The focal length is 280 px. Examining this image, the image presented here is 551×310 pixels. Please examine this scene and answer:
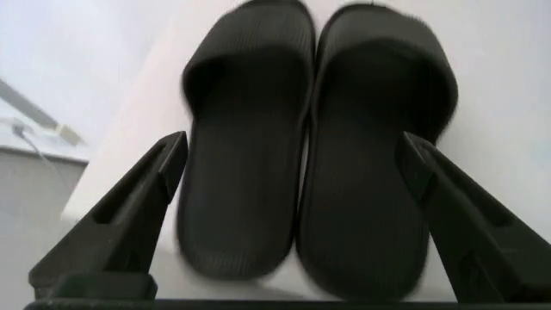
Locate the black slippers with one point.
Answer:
[362, 172]

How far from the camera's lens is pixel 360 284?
0.166 m

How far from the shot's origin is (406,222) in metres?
0.180
